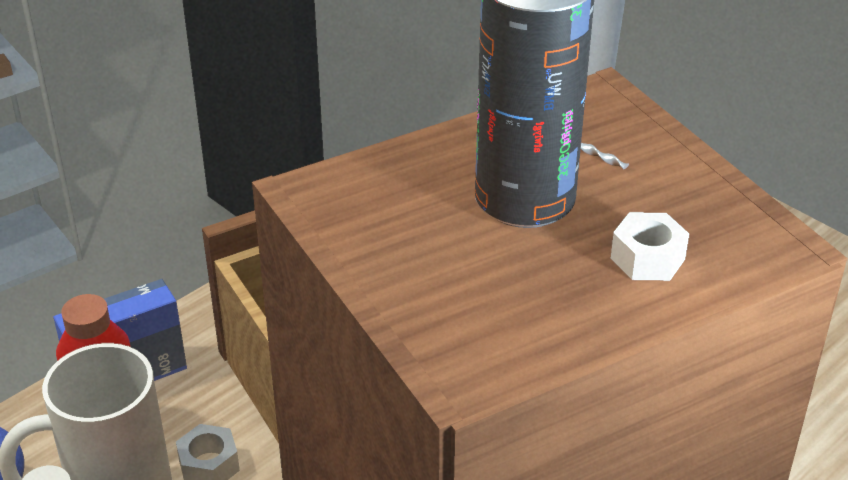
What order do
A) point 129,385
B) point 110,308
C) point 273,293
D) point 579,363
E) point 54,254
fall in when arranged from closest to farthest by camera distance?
point 579,363
point 273,293
point 129,385
point 110,308
point 54,254

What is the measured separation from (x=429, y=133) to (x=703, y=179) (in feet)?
0.504

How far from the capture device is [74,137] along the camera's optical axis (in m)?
2.863

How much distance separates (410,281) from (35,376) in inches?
70.83

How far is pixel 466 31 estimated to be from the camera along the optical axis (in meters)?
3.199

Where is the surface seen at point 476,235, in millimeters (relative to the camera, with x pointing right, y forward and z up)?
(27, 685, 2)

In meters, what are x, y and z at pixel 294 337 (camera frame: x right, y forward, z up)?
(-0.072, 0.741, -0.054)

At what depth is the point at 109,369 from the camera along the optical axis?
877mm

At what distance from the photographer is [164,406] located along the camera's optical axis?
0.979 meters

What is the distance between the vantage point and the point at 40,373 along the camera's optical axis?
2.320m

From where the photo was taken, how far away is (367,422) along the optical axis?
67.1cm

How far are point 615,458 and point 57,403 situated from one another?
38.4 centimetres

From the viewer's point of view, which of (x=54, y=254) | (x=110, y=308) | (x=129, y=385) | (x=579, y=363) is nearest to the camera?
(x=579, y=363)

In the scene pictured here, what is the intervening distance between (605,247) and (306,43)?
161.1cm

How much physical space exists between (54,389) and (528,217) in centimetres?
35.2

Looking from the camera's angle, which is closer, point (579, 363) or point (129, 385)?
point (579, 363)

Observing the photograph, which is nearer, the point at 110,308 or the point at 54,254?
the point at 110,308

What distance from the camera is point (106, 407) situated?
0.898 metres

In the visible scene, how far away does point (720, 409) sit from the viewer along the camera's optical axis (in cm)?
68.6

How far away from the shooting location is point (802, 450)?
0.947 meters

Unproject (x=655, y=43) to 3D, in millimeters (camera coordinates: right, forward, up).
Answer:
(546, 3158, 464)
